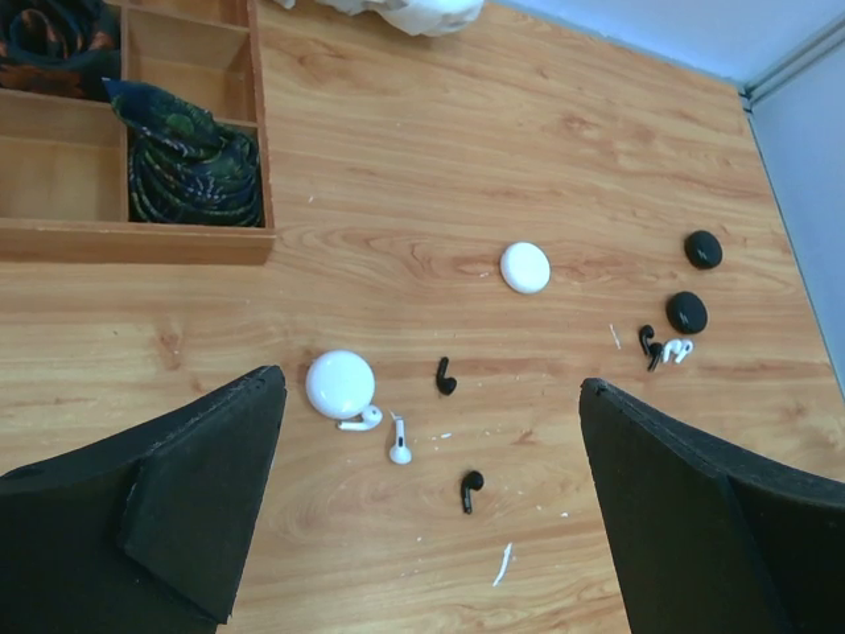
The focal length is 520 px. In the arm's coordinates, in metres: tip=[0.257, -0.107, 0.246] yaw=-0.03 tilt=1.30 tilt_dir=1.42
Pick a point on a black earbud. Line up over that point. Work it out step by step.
Black earbud: pixel (473, 481)
Spot straight below the gripper: (285, 470)
Error right in the image ≈ 0.140 m
Error up in the image ≈ 0.001 m
Image right, in the arm's axes = (cos(yaw), sin(yaw)) = (cos(-0.03), sin(-0.03)) = (1.000, -0.030)
Image up, in the arm's axes = (-sin(yaw), cos(yaw)) = (0.030, 1.000)
Move = error right × image right + error up × image up = 0.140 × (1.000, -0.030) + 0.001 × (0.030, 1.000) = (0.140, -0.003) m
New position = tip + move = (0.257, -0.107) + (0.140, -0.003) = (0.397, -0.110) m
Distance to move = √(0.140² + (-0.003)²) = 0.140 m
Lined up before moving (within 0.02 m)? 0.140 ≥ 0.02, so no
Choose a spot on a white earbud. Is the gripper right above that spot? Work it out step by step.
White earbud: pixel (400, 455)
Spot straight below the gripper: (285, 470)
Error right in the image ≈ 0.080 m
Error up in the image ≈ 0.016 m
Image right, in the arm's axes = (cos(yaw), sin(yaw)) = (cos(-0.03), sin(-0.03)) = (1.000, -0.030)
Image up, in the arm's axes = (-sin(yaw), cos(yaw)) = (0.030, 1.000)
Move = error right × image right + error up × image up = 0.080 × (1.000, -0.030) + 0.016 × (0.030, 1.000) = (0.080, 0.014) m
New position = tip + move = (0.257, -0.107) + (0.080, 0.014) = (0.337, -0.093) m
Distance to move = √(0.080² + 0.014²) = 0.081 m
Lined up (within 0.02 m)? 0.081 ≥ 0.02, so no
